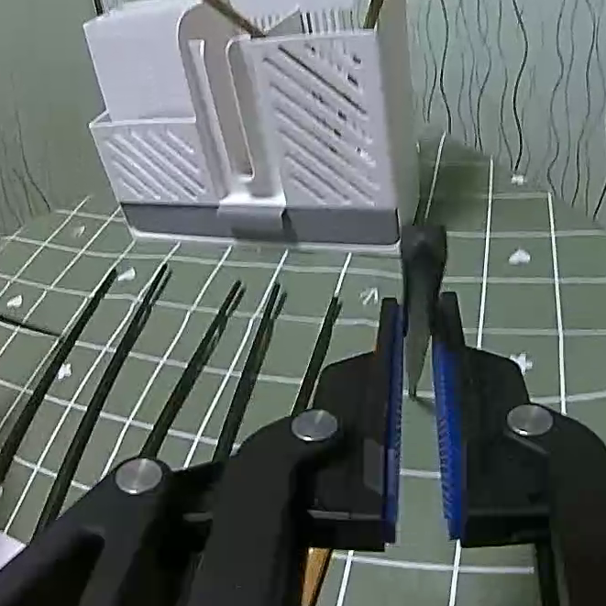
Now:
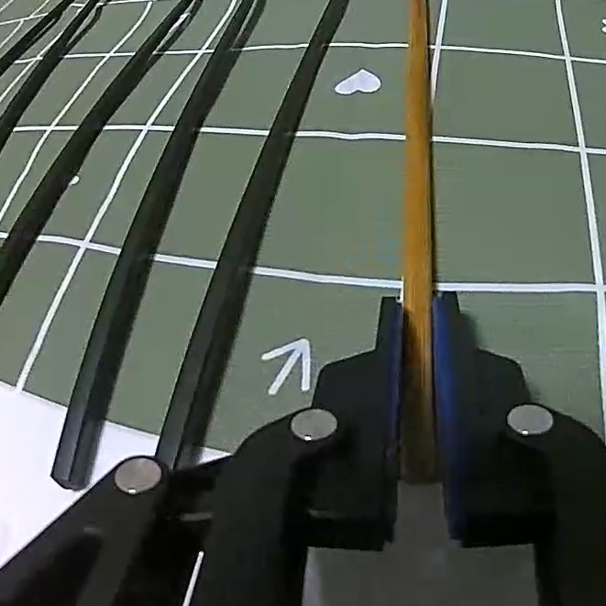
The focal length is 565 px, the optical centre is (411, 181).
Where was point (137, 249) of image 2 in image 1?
hidden
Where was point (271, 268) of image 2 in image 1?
hidden
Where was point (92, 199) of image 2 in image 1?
hidden
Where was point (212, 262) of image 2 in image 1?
hidden
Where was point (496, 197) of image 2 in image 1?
[404, 510]
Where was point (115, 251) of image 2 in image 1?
hidden
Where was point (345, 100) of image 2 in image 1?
hidden
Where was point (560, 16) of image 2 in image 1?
hidden
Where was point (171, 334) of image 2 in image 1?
hidden
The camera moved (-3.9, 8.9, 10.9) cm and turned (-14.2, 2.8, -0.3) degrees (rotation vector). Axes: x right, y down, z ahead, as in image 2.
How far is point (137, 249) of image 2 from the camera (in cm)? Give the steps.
Same point in image 1: hidden, so can't triangulate
Depth ≈ 14.6 cm
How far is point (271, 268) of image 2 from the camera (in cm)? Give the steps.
Same point in image 1: hidden, so can't triangulate
Depth ≈ 14.2 cm
